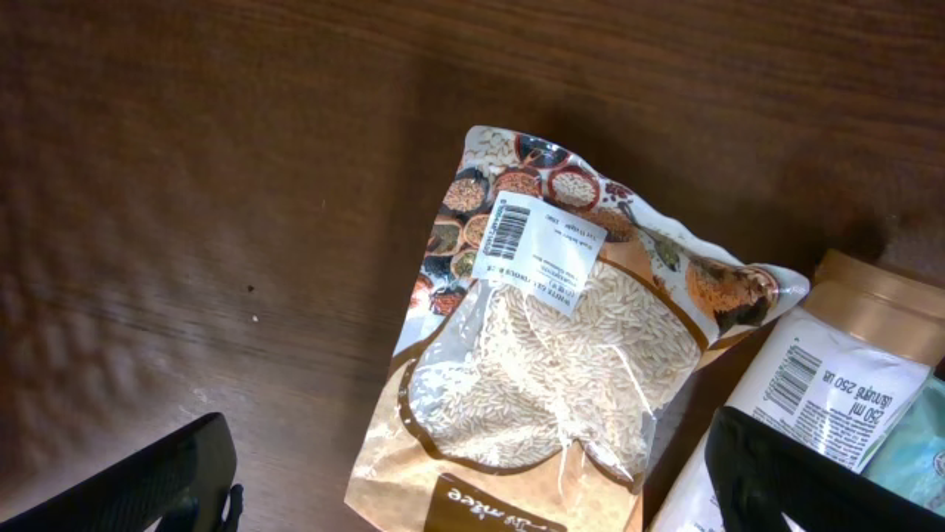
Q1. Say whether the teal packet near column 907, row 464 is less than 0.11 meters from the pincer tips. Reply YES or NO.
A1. NO.

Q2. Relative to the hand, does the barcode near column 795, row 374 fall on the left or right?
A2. Right.

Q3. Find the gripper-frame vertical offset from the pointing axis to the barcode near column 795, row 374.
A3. Down 0.047 meters.

